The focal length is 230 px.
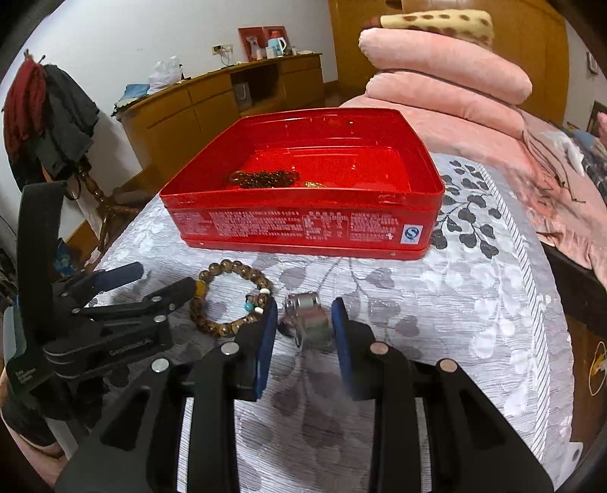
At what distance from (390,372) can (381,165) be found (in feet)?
0.943

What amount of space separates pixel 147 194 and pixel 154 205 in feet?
4.555

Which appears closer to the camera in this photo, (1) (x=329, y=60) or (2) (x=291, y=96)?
(2) (x=291, y=96)

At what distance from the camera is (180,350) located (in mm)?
152

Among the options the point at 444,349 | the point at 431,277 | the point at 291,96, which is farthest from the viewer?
the point at 291,96

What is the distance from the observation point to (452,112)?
0.583m

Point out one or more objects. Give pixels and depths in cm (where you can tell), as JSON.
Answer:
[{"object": "brown bead bracelet", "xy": [231, 300]}, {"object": "dark bead string", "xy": [266, 177]}, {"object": "silver metal watch", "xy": [307, 322], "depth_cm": 13.1}, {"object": "red tin box", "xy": [304, 228], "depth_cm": 17.9}, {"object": "coat stand", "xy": [92, 184]}]

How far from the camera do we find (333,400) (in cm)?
12.1

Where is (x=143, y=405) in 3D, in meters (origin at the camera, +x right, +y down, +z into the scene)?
(-0.051, 0.050, 0.048)

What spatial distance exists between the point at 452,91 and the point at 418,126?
238 millimetres

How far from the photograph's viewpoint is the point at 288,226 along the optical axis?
0.181 m

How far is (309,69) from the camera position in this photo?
1.976 m

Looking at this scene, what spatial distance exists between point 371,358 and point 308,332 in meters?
0.062

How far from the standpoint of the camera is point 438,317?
0.145 m

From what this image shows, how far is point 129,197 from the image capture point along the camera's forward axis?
1232mm

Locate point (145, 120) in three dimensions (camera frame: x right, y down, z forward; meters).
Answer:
(-0.965, -0.783, 1.010)

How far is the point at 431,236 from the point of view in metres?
0.197

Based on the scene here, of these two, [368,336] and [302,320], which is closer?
[368,336]
